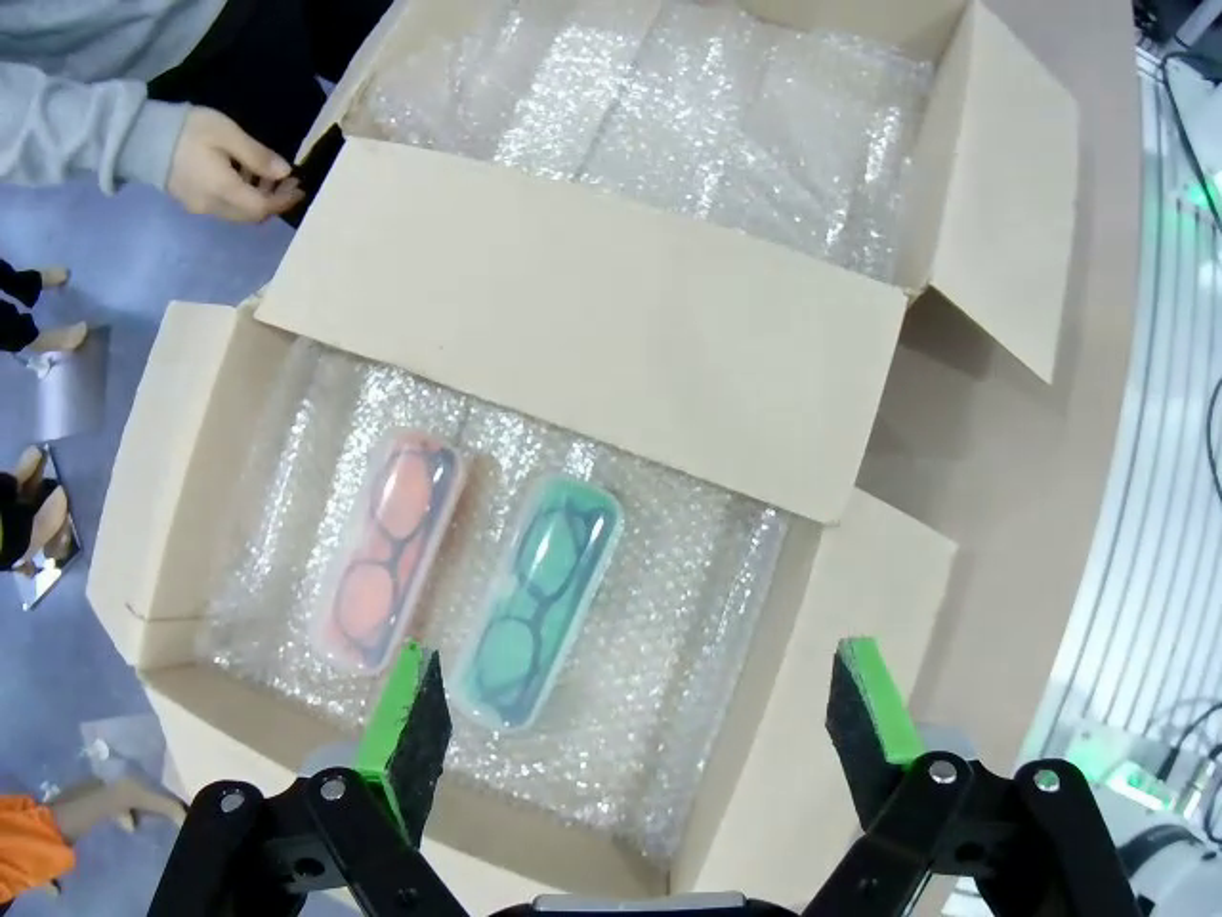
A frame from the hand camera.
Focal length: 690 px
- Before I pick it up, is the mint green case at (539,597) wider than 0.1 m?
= No
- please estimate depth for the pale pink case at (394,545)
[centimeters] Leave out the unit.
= 43.8
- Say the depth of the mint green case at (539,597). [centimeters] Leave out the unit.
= 39.8
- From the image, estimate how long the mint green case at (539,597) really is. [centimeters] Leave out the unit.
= 16.1
